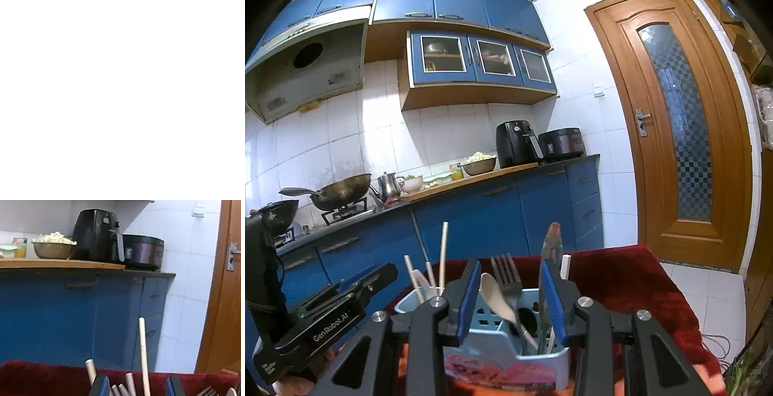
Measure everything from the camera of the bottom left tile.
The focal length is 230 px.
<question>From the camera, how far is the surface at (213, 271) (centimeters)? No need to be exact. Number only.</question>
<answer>136</answer>
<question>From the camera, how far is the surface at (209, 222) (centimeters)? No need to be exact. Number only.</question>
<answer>134</answer>
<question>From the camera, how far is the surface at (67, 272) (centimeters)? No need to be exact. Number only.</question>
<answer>72</answer>
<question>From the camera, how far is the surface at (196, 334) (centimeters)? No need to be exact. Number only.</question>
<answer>144</answer>
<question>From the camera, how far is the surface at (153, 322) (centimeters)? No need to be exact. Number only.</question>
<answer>141</answer>
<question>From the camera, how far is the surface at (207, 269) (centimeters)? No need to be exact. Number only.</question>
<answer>138</answer>
